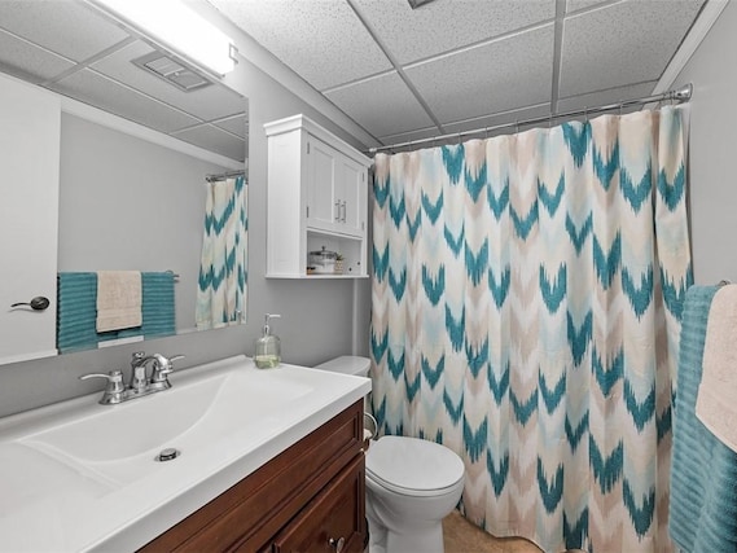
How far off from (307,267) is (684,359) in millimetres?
1474

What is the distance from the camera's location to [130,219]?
1.02 meters

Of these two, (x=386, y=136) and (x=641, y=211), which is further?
(x=386, y=136)

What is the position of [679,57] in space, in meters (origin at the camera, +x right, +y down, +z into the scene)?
(1.30, -0.91, 1.42)

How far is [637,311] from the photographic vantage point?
147 cm

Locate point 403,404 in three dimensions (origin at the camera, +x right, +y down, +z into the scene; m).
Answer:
(0.21, 0.76, 2.02)

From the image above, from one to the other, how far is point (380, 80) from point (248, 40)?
614mm

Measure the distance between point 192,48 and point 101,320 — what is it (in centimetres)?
92

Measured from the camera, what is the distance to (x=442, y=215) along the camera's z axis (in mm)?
1907

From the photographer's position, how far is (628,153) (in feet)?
4.89

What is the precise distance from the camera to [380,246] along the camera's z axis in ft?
6.82

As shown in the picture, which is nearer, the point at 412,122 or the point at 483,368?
the point at 483,368

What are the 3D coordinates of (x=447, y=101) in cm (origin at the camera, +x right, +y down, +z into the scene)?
(44, -96, 188)

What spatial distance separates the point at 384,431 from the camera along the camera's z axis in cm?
208

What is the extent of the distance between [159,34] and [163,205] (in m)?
0.53

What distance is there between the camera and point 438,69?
1.59 meters

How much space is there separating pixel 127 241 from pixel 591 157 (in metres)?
1.87

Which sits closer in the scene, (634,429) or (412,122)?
(634,429)

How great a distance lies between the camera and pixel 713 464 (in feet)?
2.89

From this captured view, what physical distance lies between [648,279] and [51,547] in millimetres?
1937

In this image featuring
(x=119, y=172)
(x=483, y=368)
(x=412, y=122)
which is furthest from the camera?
(x=412, y=122)

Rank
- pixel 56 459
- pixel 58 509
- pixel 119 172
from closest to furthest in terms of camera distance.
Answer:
pixel 58 509 → pixel 56 459 → pixel 119 172

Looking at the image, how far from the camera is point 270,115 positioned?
5.08ft
